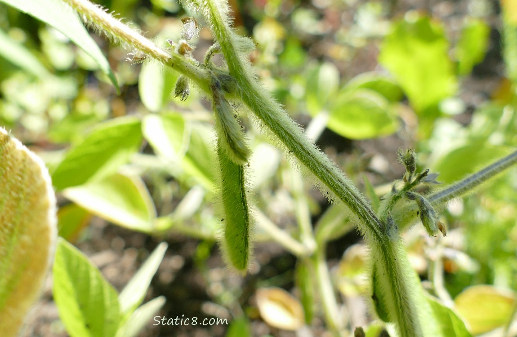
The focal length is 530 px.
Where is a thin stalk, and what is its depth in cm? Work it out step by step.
Pixel: (279, 234)
Opposite edges: (250, 207), (306, 255)
Size in pixels = √((306 - 250)² + (255 - 207)²) = 74 px
Actual size ≈ 3.3 cm
Distance from the camera = focal length · actual size / size in pixels = 530 · 3.3 / 74 = 23.6 cm
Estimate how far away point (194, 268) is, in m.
0.284
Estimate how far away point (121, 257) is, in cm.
28.9
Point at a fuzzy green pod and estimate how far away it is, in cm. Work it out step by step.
Pixel: (234, 212)
Opposite edges: (220, 142), (242, 271)
Size in pixels = √((242 - 220)² + (271 - 142)²) = 131 px
Actual size ≈ 3.6 cm
Distance from the camera = focal length · actual size / size in pixels = 530 · 3.6 / 131 = 14.6 cm
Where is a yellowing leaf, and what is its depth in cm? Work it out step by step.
Pixel: (117, 201)
Opposite edges: (64, 190), (155, 212)
Size in pixels = √((155 - 64)² + (212 - 190)²) = 94 px
Actual size ≈ 3.9 cm
Distance from the camera = focal length · actual size / size in pixels = 530 · 3.9 / 94 = 22.0 cm
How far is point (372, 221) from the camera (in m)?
0.144
